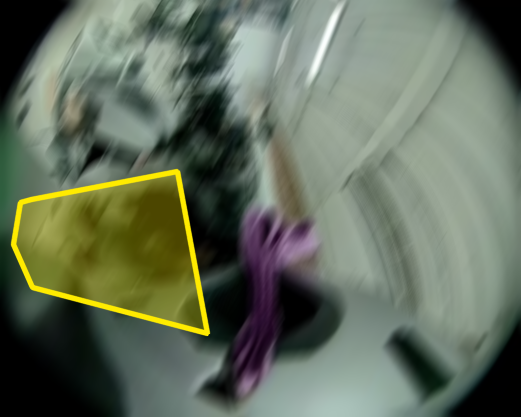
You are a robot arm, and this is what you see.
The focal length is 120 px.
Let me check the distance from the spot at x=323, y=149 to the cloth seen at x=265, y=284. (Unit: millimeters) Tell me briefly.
Roughly 1998 millimeters in a straight line.
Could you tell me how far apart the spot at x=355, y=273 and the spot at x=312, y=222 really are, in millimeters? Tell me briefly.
Approximately 710 millimeters.
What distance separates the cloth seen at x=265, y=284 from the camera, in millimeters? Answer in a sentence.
The depth is 82 millimeters.
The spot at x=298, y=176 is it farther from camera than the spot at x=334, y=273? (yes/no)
yes
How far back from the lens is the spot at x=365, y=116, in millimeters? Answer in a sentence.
I'd say 887 millimeters.
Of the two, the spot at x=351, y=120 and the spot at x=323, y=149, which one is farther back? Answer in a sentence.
The spot at x=323, y=149 sits farther back.
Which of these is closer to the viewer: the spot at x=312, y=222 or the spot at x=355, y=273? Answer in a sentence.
The spot at x=355, y=273 is closest.
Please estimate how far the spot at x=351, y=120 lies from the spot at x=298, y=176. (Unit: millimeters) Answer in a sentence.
That's roughly 1013 millimeters.
